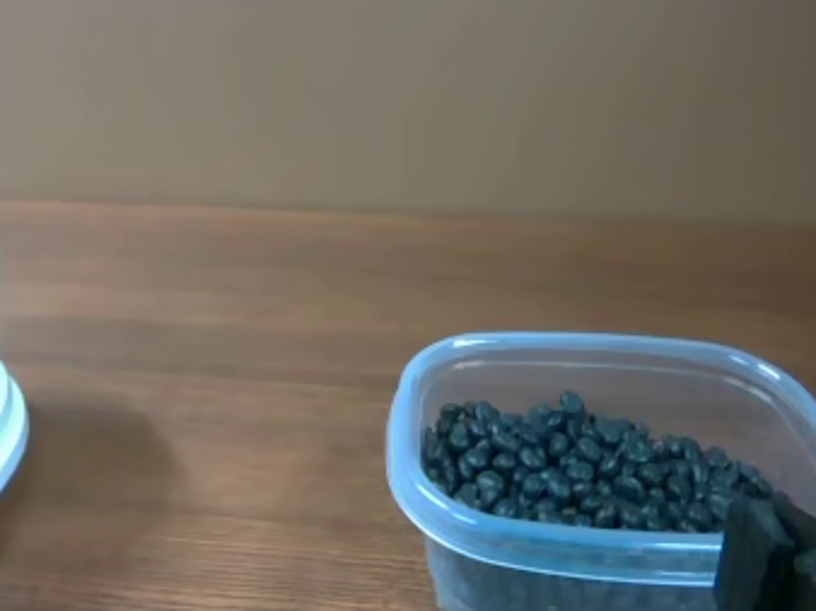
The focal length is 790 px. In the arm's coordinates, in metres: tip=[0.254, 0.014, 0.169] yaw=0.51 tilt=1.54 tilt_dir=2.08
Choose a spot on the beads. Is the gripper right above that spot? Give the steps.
Beads: at (590, 467)
Going straight down, the gripper lands: below the picture
Offset right in the picture ≈ 0.083 m
Offset up in the picture ≈ 0.153 m
Picture right, in the arm's axes = (cos(yaw), sin(yaw)) = (cos(0.51), sin(0.51)) = (0.873, 0.488)
Picture up, in the arm's axes = (-sin(yaw), cos(yaw)) = (-0.488, 0.873)
Move = offset right × picture right + offset up × picture up = 0.083 × (0.873, 0.488) + 0.153 × (-0.488, 0.873) = (-0.002, 0.174) m
Goal = tip + move = (0.254, 0.014) + (-0.002, 0.174) = (0.252, 0.188) m
Distance to move = √((-0.002)² + 0.174²) = 0.174 m
Lined up (within 0.02 m)? 0.174 ≥ 0.02, so no
